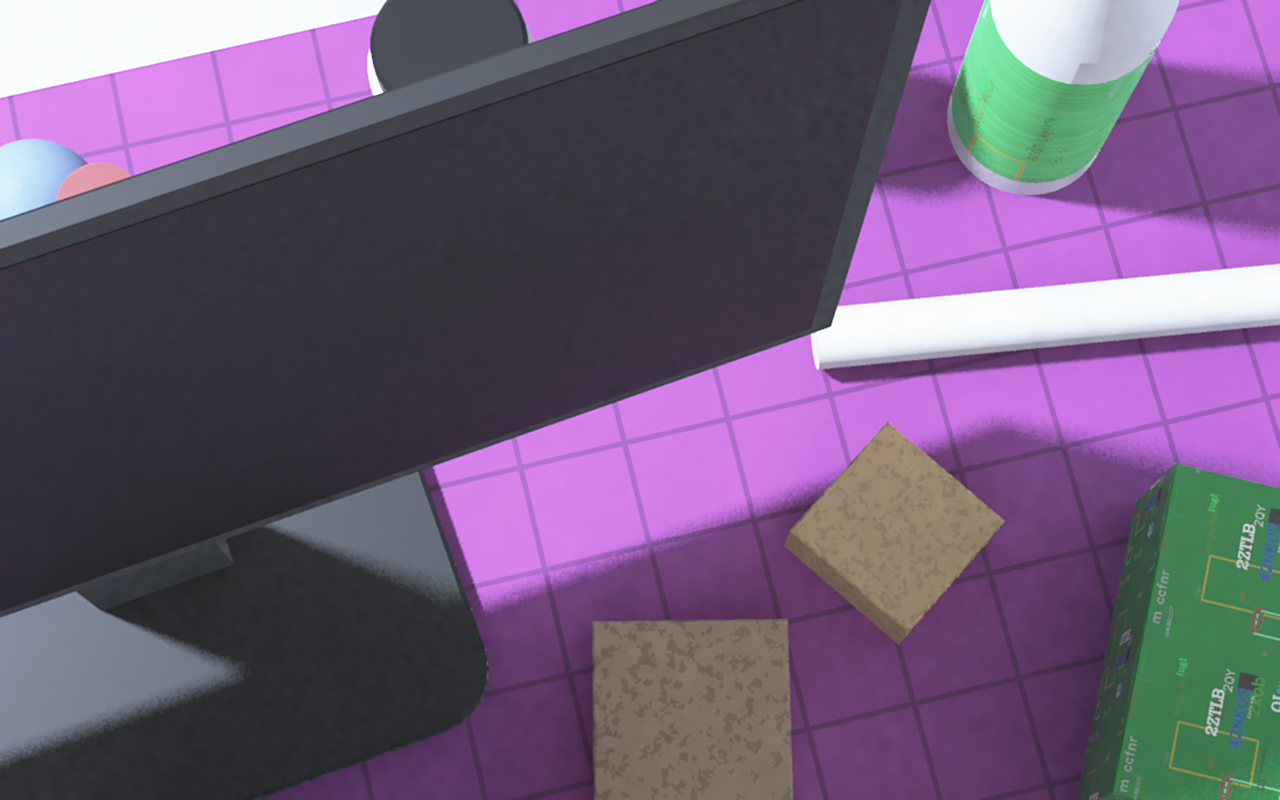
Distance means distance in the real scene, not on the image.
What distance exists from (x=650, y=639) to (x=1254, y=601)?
0.228 metres

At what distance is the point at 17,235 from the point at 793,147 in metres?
0.226

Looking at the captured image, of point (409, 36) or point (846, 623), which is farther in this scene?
point (846, 623)

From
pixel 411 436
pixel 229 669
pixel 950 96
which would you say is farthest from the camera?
pixel 950 96

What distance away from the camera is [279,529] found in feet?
3.121

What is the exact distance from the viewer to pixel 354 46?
1.013 meters

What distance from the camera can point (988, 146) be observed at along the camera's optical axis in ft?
3.170

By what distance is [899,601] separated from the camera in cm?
92.3

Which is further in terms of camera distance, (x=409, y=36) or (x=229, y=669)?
(x=229, y=669)

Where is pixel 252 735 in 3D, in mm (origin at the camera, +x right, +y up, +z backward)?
(-151, -131, -931)

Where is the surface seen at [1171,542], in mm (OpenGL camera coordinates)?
(198, -53, -889)

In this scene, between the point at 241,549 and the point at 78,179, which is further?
the point at 241,549

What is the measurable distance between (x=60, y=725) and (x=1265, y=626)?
46.1 centimetres

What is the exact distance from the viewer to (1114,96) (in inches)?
35.51

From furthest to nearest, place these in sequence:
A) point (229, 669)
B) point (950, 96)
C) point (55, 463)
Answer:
point (950, 96)
point (229, 669)
point (55, 463)

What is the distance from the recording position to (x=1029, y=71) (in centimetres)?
88.4

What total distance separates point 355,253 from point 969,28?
0.464 meters

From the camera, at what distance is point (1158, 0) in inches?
33.47

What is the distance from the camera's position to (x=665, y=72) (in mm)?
580

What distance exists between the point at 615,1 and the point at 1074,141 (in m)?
0.209

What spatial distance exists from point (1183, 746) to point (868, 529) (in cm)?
14.6

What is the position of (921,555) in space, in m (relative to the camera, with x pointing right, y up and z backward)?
(0.109, -0.060, -0.927)

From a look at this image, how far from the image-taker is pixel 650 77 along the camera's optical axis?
580mm
